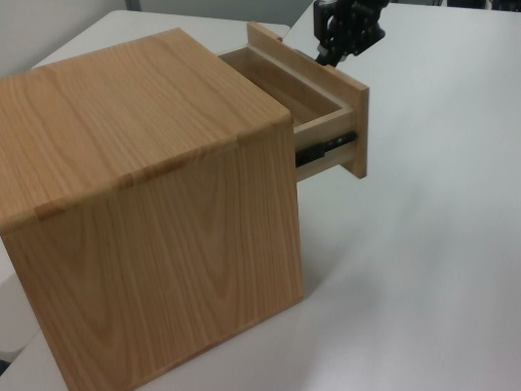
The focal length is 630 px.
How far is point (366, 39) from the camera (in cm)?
95.6
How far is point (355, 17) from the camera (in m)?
0.910
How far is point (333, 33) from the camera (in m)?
0.931
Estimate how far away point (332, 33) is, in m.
0.933
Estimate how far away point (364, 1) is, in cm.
88.4
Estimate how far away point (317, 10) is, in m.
0.901
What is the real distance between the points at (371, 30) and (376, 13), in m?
0.031
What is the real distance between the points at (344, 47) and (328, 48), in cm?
2.5
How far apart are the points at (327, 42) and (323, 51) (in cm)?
2.2
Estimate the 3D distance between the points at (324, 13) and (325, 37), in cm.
3.9
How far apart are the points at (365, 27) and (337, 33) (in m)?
0.043
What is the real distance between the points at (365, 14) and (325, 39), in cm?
7.0
